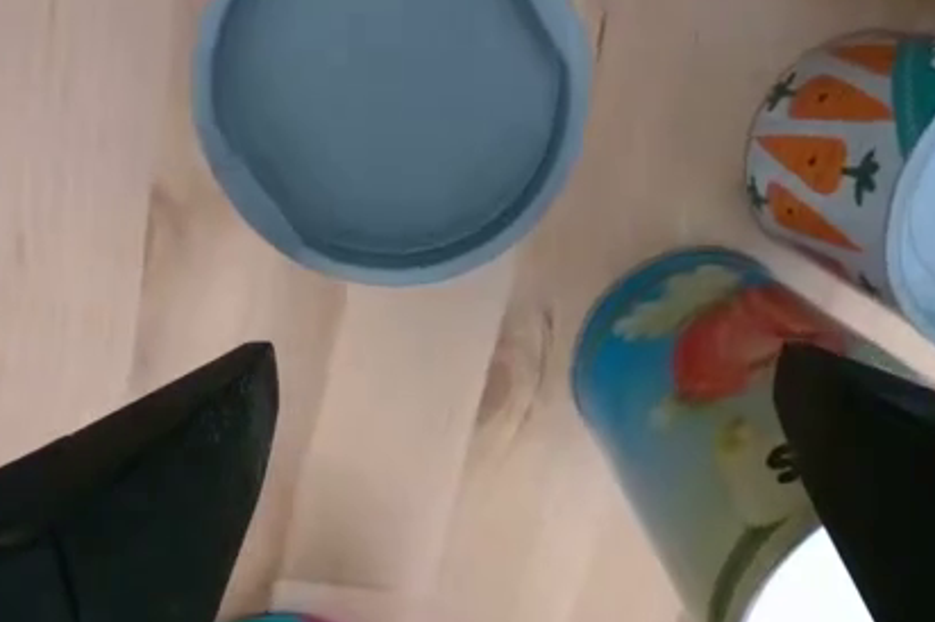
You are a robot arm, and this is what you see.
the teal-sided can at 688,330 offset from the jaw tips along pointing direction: 5.6 cm
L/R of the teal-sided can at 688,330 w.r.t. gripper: right
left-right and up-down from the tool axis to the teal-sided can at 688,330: right 4.0 cm, then down 2.3 cm
